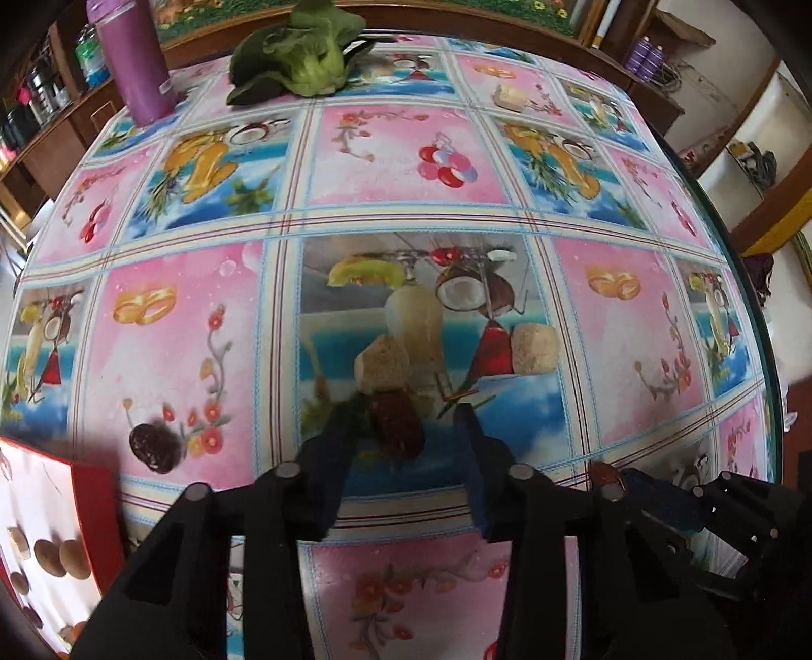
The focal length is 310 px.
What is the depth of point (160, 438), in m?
0.10
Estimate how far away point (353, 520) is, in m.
0.11
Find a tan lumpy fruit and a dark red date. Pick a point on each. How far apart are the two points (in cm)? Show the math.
Tan lumpy fruit: pixel (381, 363), depth ≈ 13.6 cm
Dark red date: pixel (397, 423), depth ≈ 12.8 cm
Offset across the image ≈ 2.6 cm
Depth offset = 13.6 - 12.8 = 0.8 cm
Straight-line distance = √(offset across the image² + depth offset²) = √(2.6² + 0.8²) = 2.7 cm
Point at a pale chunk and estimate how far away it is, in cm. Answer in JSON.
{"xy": [533, 347], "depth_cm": 12.8}
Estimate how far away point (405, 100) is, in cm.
21.9
